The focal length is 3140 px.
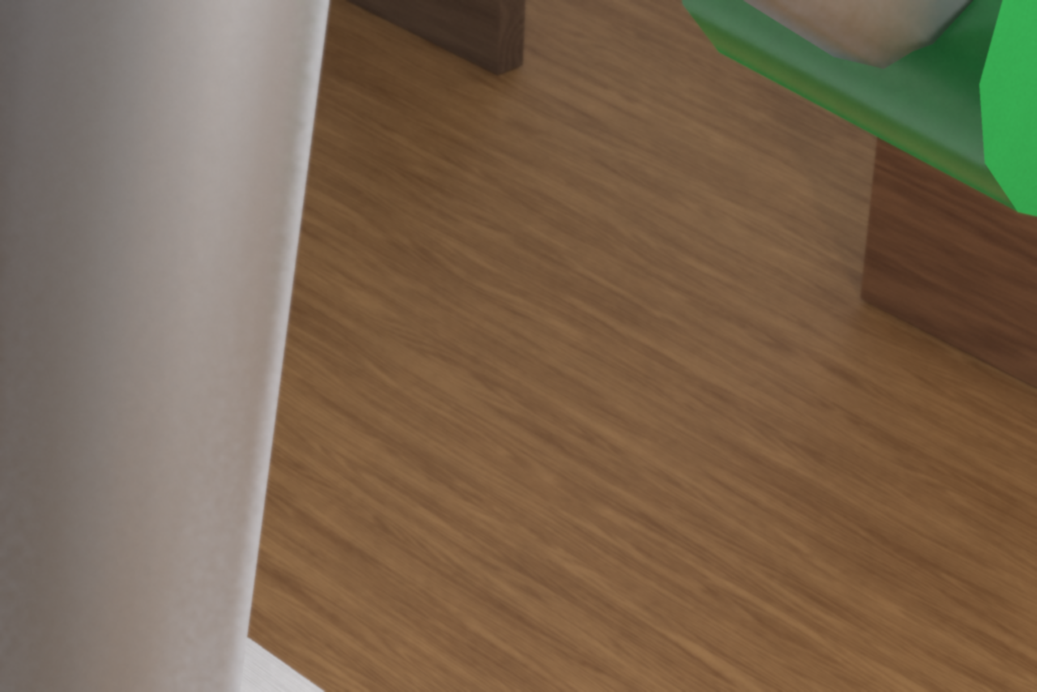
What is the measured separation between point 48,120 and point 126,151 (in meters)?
0.012

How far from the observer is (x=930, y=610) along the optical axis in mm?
2357

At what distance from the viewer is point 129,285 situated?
1.542 feet

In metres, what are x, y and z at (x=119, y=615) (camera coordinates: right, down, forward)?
(-0.063, 0.043, 0.496)

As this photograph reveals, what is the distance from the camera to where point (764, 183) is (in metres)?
2.949

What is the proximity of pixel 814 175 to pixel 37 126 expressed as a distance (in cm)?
253.7

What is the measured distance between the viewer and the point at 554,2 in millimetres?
3287

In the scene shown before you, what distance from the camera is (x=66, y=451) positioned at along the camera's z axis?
0.480m

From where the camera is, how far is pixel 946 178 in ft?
8.642

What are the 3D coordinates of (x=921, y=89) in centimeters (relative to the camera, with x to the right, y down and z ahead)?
(8.6, -5.5, 66.8)

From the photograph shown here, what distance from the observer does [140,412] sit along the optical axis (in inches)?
18.92

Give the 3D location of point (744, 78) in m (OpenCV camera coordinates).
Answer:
(0.226, -0.268, 3.146)

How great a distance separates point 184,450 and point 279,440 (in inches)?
80.60

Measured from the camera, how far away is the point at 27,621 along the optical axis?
49.2cm

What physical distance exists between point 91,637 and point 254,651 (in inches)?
19.46

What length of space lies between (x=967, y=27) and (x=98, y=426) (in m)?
0.246

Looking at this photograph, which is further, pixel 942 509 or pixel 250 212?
pixel 942 509

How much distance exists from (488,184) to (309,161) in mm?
172

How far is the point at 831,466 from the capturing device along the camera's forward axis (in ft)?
8.288

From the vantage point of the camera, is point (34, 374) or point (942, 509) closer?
point (34, 374)

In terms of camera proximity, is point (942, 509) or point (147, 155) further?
point (942, 509)
